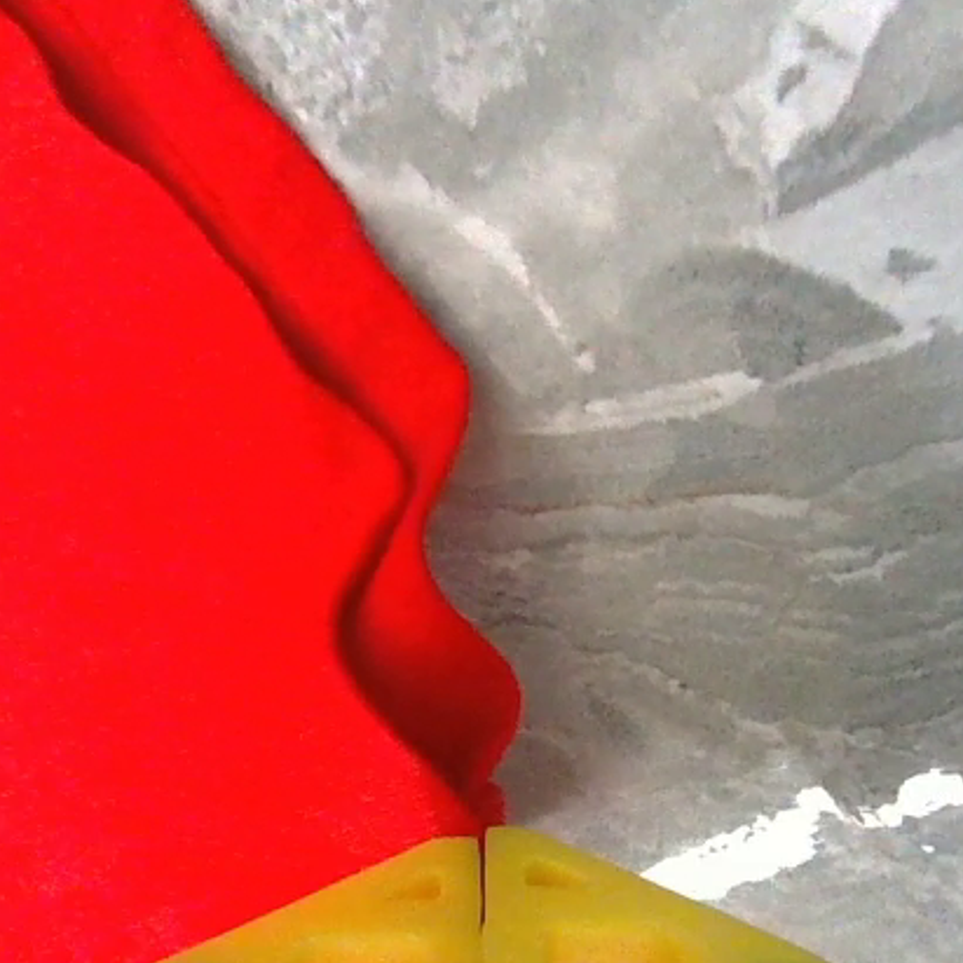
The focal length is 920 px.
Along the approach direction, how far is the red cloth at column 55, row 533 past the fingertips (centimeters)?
roughly 5.2 cm

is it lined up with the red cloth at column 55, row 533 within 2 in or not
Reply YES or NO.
NO

